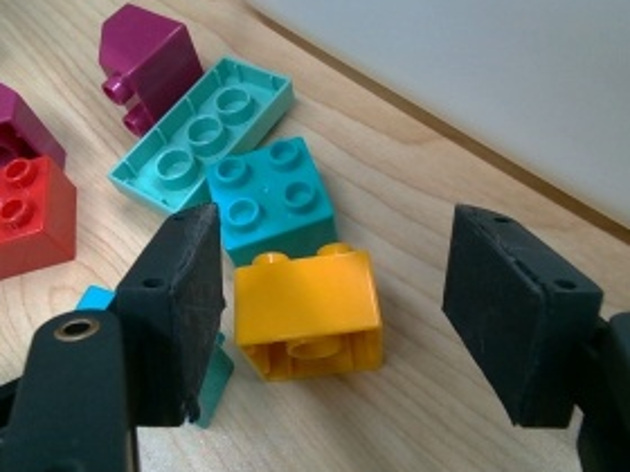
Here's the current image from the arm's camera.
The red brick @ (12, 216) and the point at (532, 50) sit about 15 centimetres from each other.
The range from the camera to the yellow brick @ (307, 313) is 11 centimetres.
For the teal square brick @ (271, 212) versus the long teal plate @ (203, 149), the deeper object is the long teal plate.
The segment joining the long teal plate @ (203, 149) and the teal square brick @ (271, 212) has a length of 4 centimetres.
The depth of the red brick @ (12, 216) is 15 centimetres.
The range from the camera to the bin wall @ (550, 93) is 12 centimetres.
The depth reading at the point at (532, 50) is 11 centimetres.
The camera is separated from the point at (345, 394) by 13 centimetres.
